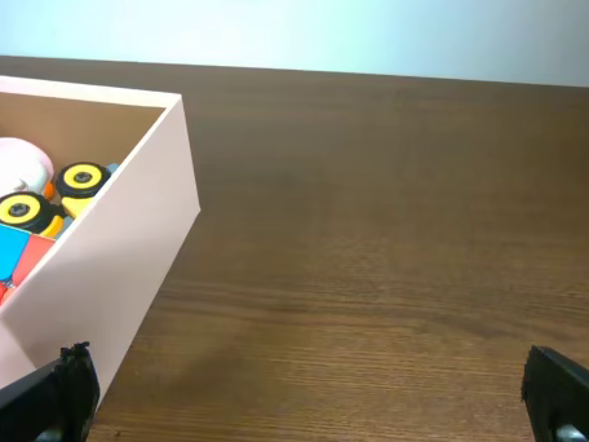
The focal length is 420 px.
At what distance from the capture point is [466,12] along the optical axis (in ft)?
1.748

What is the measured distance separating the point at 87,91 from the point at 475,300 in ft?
1.010

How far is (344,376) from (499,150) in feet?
1.054

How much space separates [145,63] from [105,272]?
0.454 metres

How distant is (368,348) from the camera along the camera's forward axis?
0.847ft

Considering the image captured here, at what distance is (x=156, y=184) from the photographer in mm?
260

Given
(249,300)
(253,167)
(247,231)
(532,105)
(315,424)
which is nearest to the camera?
(315,424)

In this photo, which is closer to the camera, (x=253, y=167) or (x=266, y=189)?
(x=266, y=189)

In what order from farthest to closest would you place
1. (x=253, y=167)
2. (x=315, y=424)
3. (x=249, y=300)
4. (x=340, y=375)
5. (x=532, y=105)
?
1. (x=532, y=105)
2. (x=253, y=167)
3. (x=249, y=300)
4. (x=340, y=375)
5. (x=315, y=424)

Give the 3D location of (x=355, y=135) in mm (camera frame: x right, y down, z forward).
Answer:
(67, -93, 454)

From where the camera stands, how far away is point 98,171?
277 mm

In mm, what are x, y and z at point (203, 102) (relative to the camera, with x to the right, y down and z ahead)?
(-107, -140, 495)

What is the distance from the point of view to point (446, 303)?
0.943ft

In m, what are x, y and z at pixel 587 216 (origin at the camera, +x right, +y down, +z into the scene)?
(0.258, -0.004, 0.363)

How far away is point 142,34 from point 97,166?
37.6cm

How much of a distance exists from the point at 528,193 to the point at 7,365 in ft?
1.339

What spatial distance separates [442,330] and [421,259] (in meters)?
0.063

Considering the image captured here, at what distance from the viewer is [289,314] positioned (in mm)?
275

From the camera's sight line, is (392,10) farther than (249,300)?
Yes

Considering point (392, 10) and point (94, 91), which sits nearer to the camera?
point (94, 91)

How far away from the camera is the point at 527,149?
445 mm

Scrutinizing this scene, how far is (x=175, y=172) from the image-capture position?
0.938 ft

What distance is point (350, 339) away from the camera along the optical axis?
263 millimetres
